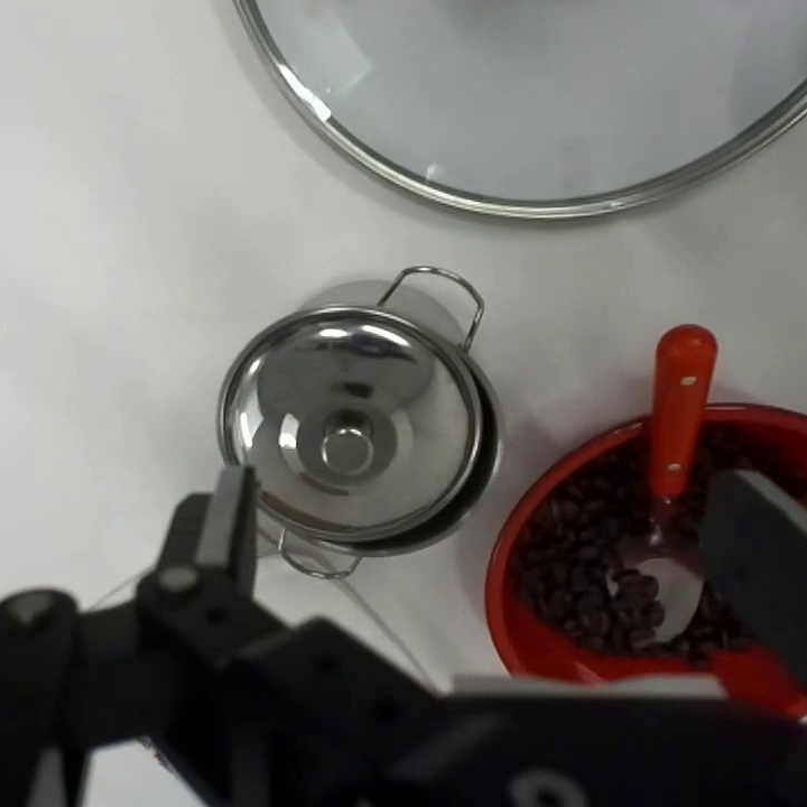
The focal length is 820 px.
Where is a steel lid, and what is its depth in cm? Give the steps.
Location: (349, 410)
Edge pixels: (235, 362), (461, 486)
Size in pixels = sqrt((461 - 235)^2 + (486 - 362)^2) = 258 px
Actual size ≈ 9.2 cm
Distance = focal length * actual size / size in pixels = 820 * 9.2 / 258 = 29.2 cm
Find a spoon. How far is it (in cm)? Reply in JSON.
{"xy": [658, 553], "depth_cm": 36.1}
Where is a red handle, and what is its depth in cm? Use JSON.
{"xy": [687, 343], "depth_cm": 25.1}
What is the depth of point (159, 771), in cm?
46.0
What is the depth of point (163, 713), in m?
0.12
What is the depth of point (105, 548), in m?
0.40
